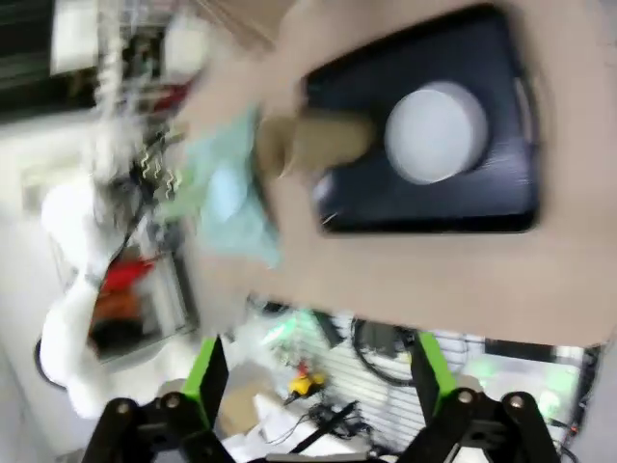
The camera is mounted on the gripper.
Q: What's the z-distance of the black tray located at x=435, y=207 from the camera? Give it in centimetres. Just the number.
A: 47.1
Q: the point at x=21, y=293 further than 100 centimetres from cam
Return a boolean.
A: true
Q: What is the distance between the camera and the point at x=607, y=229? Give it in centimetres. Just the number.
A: 29.7
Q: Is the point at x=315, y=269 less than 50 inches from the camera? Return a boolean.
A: true
